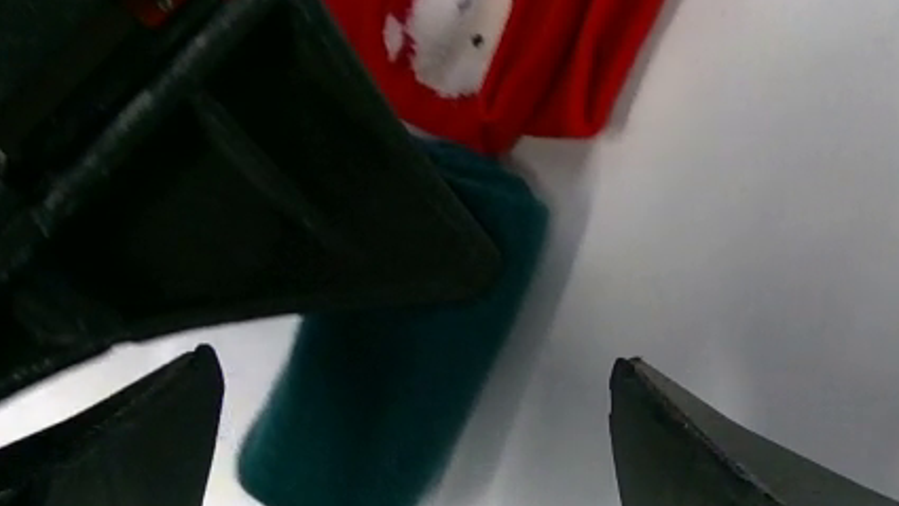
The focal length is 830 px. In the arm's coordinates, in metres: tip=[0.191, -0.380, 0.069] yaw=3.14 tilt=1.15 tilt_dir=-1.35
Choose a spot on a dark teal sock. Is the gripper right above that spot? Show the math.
Dark teal sock: at (371, 403)
Going straight down, the gripper lands at: (524, 396)
Gap right in the image ≈ -0.023 m
Gap up in the image ≈ -0.003 m
Image right, in the arm's axes = (cos(yaw), sin(yaw)) = (cos(3.14), sin(3.14)) = (-1.000, 0.002)
Image up, in the arm's axes = (-sin(yaw), cos(yaw)) = (-0.002, -1.000)
Move = gap right × image right + gap up × image up = -0.023 × (-1.000, 0.002) + (-0.003) × (-0.002, -1.000) = (0.023, 0.003) m
Target = tip + move = (0.191, -0.380) + (0.023, 0.003) = (0.214, -0.377) m
Length of the move = √(0.023² + 0.003²) = 0.023 m
Lined up (within 0.02 m)? 0.023 ≥ 0.02, so no
